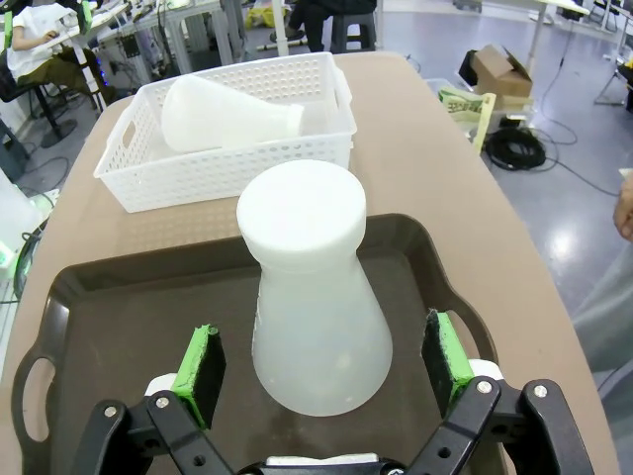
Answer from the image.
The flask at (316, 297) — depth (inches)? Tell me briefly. In this image, the depth of the flask at (316, 297) is roughly 6.0 inches.
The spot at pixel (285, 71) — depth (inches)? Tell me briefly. In this image, the depth of the spot at pixel (285, 71) is roughly 18.4 inches.
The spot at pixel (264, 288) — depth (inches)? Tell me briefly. In this image, the depth of the spot at pixel (264, 288) is roughly 6.6 inches.
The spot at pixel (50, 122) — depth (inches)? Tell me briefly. In this image, the depth of the spot at pixel (50, 122) is roughly 87.3 inches.
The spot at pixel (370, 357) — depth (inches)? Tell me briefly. In this image, the depth of the spot at pixel (370, 357) is roughly 8.0 inches.
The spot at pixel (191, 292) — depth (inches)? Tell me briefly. In this image, the depth of the spot at pixel (191, 292) is roughly 12.6 inches.
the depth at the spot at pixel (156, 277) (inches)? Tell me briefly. The spot at pixel (156, 277) sits 12.9 inches from the camera.
